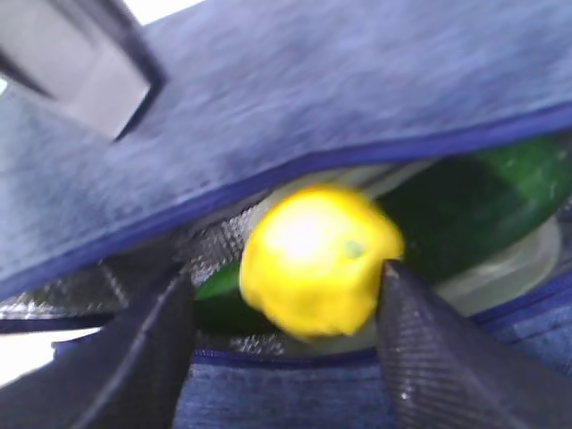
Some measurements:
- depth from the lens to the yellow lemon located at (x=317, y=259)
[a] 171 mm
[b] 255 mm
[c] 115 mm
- c
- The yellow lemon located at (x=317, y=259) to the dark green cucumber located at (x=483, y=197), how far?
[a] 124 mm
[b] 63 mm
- b
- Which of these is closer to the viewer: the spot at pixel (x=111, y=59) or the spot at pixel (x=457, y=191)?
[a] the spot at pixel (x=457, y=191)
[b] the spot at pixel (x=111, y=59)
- a
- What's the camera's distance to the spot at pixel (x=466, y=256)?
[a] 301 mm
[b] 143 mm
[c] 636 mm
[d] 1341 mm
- b
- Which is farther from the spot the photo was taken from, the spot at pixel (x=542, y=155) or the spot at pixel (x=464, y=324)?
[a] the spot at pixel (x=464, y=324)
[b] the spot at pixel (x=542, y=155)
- b
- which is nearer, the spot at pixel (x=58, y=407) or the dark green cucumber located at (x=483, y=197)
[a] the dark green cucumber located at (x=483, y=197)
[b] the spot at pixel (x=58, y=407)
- b
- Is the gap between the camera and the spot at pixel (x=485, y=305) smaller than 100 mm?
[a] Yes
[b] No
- b
